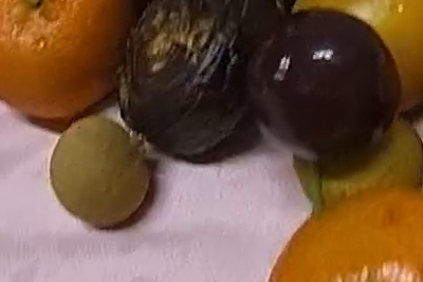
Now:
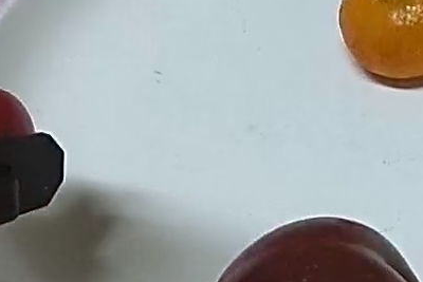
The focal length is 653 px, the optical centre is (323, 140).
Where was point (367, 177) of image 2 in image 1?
out of view
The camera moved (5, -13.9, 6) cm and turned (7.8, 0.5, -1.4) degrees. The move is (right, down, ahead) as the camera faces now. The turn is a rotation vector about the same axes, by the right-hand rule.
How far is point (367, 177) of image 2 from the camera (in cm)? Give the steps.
Match in image 1: out of view, so can't triangulate
Depth by eye ≈ 20.5 cm
